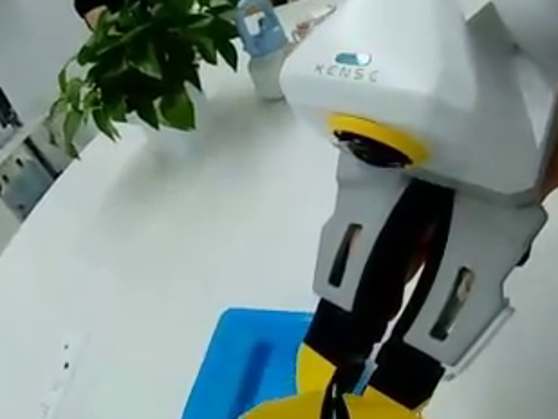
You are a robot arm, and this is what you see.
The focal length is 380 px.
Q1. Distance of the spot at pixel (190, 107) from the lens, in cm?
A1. 60.8

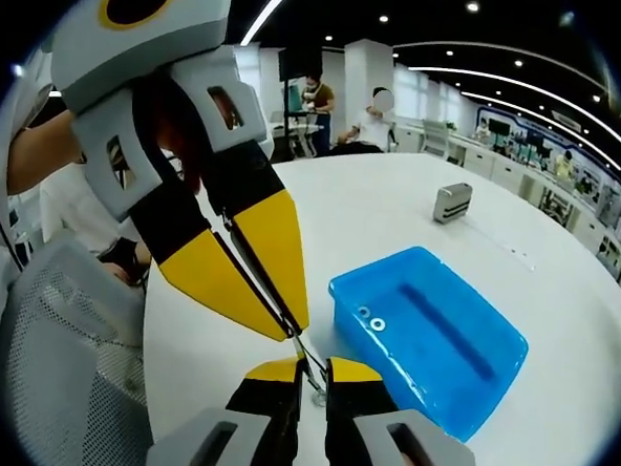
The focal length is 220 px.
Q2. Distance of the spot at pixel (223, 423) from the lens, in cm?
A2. 4.3

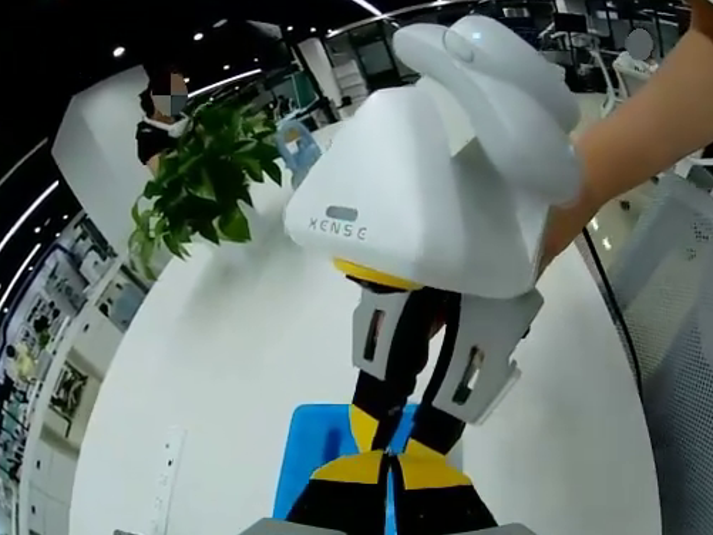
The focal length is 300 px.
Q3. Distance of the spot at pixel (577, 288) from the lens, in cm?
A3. 27.4

